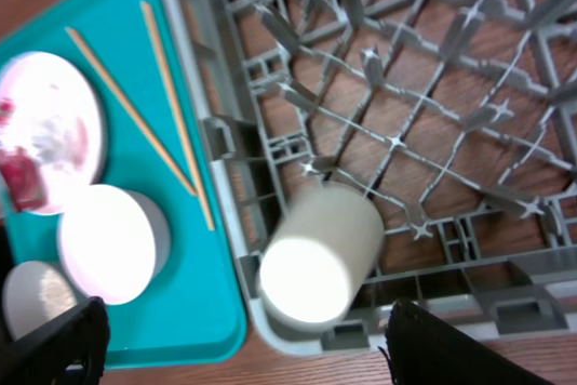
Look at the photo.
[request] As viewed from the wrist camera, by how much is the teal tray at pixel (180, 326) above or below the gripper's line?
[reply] Down 22.0cm
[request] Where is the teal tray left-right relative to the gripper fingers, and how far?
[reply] Left 7.2cm
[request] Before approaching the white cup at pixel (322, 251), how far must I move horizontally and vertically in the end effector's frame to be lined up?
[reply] Right 4.3cm, then down 4.4cm
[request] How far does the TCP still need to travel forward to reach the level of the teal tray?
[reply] Approx. 21.0cm
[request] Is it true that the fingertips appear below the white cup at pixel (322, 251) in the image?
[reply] Yes
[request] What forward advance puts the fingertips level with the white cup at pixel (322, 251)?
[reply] Approx. 9.6cm
